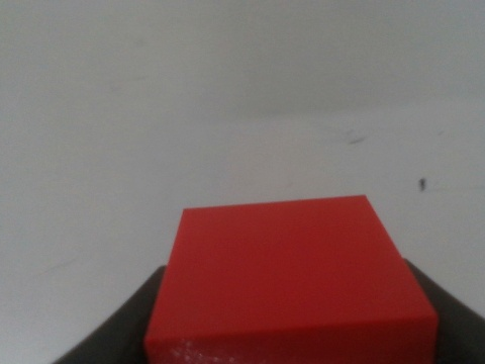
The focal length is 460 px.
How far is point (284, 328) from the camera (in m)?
0.079
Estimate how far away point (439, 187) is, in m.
0.197
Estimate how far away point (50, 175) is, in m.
0.184
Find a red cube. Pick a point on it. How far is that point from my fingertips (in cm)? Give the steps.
Where the fingertips would meet: pixel (289, 301), depth ≈ 11.9 cm
Red cube: pixel (290, 283), depth ≈ 9.1 cm
Forward = object depth - fingertip depth = 9.1 - 11.9 = -2.8 cm
Right of the fingertips ≈ -0.1 cm
Down from the fingertips ≈ -1.1 cm
Total distance = sqrt(forward^2 + right^2 + down^2) = sqrt((-2.8)^2 + (-0.1)^2 + (-1.1)^2) = 3.0 cm
